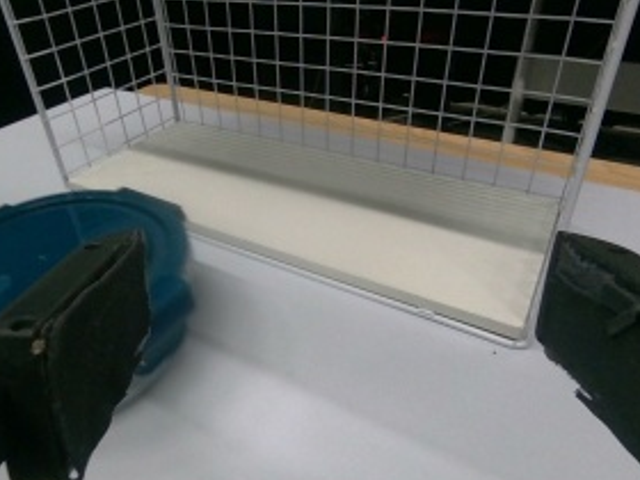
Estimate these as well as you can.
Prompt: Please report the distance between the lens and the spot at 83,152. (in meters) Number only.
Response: 0.517

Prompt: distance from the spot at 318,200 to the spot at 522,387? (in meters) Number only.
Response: 0.204

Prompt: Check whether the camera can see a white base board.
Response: yes

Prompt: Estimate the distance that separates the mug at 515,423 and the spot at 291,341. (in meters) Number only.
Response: no mug in view

